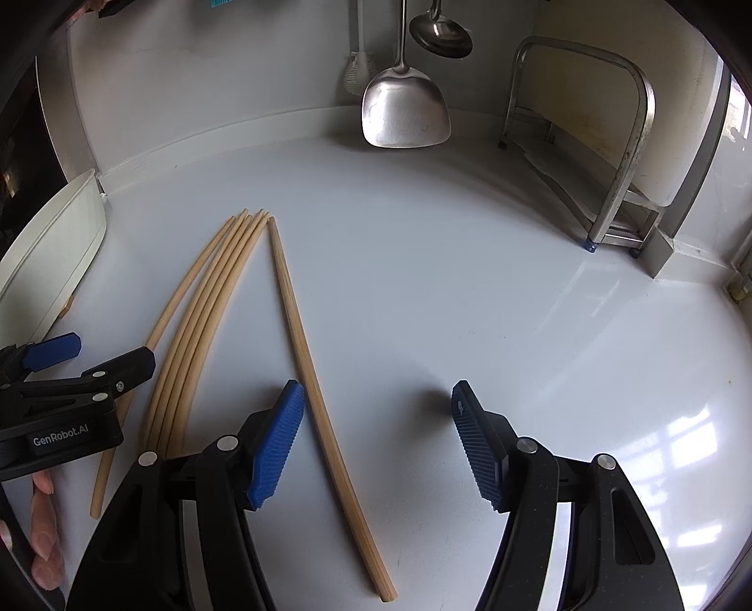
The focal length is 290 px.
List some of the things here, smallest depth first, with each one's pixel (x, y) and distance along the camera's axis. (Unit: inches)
wooden chopstick: [375, 567]; 3.1 in
wooden chopstick: [153, 422]; 4.2 in
metal ladle: [402, 107]; 9.2 in

